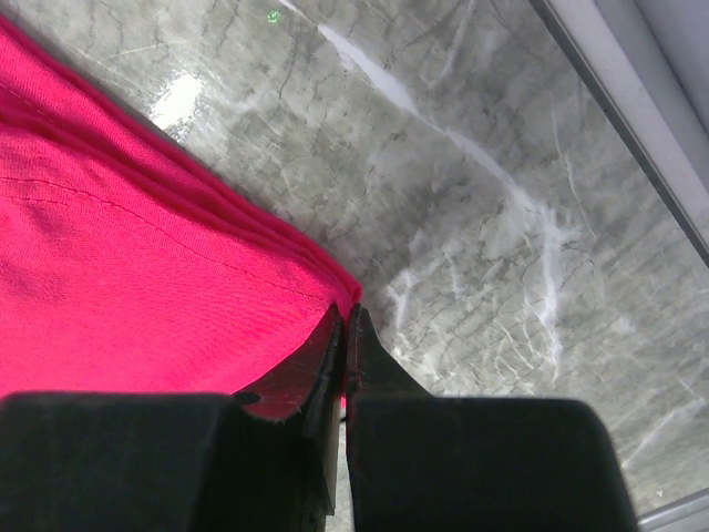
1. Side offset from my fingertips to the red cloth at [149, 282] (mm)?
65 millimeters left
